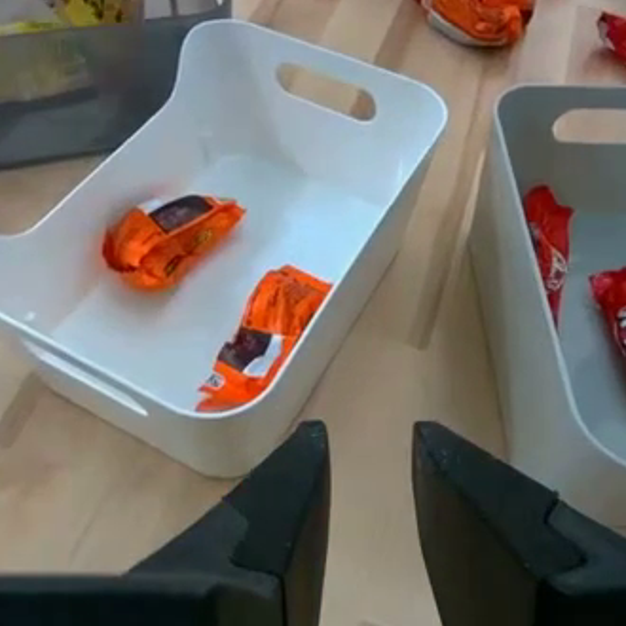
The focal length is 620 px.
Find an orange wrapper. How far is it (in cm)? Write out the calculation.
Position in the image: (156, 241)
Edges: (152, 211), (196, 260)
Size in the image = √((196 − 152)² + (260 − 211)²) = 66 px
Physical size ≈ 3.2 cm
Depth = focal length × physical size / size in the image = 620 × 3.2 / 66 = 30.1 cm
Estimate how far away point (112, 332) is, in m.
0.296
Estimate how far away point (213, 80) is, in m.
0.323
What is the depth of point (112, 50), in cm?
31.3
